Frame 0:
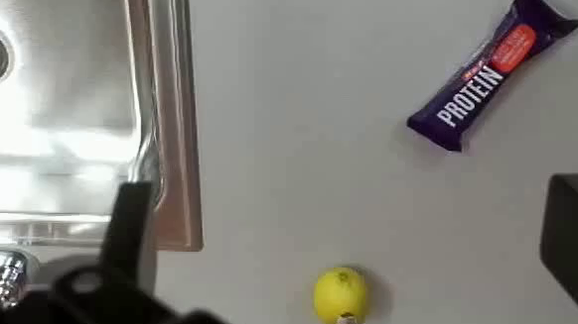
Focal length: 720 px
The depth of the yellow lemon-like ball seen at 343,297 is 686 mm.
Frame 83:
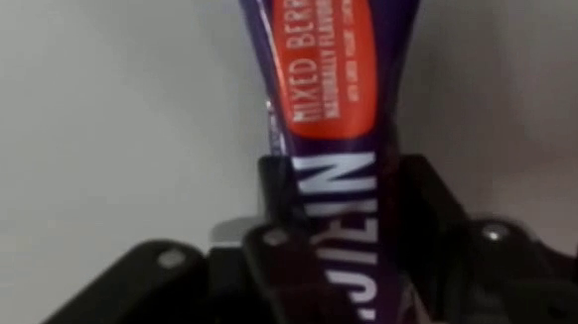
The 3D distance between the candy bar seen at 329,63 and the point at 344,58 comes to 3 mm.
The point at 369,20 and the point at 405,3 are 8 mm apart.
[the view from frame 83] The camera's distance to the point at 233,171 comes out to 189 mm.
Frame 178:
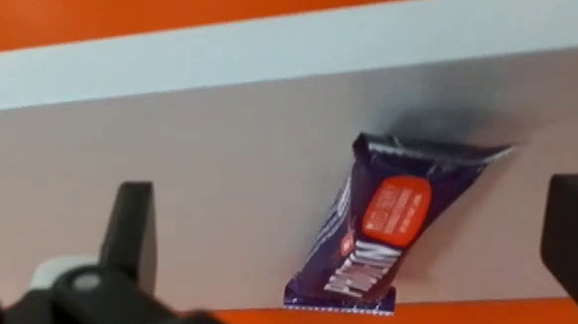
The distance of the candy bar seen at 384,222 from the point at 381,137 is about 28 mm.
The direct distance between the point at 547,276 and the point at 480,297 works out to 36 mm.
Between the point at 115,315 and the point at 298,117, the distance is 144 mm.
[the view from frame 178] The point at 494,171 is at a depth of 271 mm.
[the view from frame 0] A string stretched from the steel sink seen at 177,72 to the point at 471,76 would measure 230 mm.
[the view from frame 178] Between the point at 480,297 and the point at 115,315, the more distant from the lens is the point at 480,297.
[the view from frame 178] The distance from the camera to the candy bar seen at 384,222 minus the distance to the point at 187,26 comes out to -311 mm.
